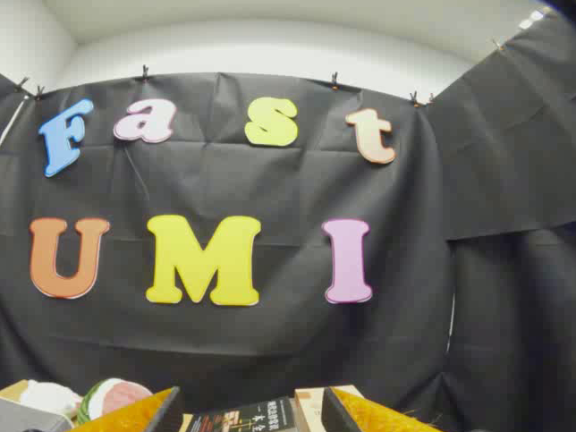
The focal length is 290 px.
In this image, the depth of the surface at (x=298, y=280) is roughly 0.885 m.
In camera coordinates, the surface at (x=119, y=289) has a depth of 0.773 m.
Depth-wise, of the surface at (x=509, y=281) and the surface at (x=489, y=258), the nearer is the surface at (x=509, y=281).
From the lens, the surface at (x=155, y=307) is about 0.779 m away.
In camera coordinates, the surface at (x=499, y=203) has a depth of 0.775 m.
